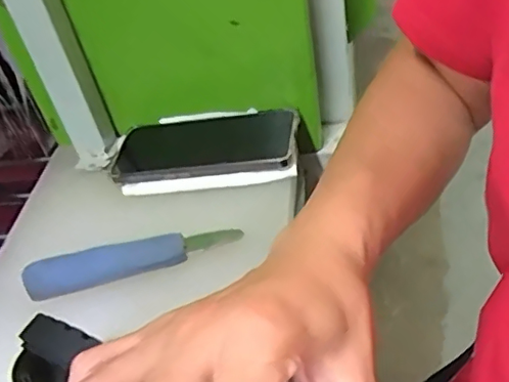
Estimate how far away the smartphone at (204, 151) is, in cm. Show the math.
Opposite edges: (116, 157), (293, 135)
Real size across the line of sight ≈ 15.7 cm
Size in the image = √((293 - 116)² + (157 - 135)²) = 178 px
Focal length ≈ 580 px
Distance from the camera = focal length · real size / size in the image = 580 · 15.7 / 178 = 51.2 cm
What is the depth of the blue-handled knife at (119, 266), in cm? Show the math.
Opposite edges: (23, 286), (243, 231)
Real size across the line of sight ≈ 16.5 cm
Size in the image = √((243 - 23)² + (286 - 231)²) = 227 px
Distance from the camera = focal length · real size / size in the image = 580 · 16.5 / 227 = 42.2 cm
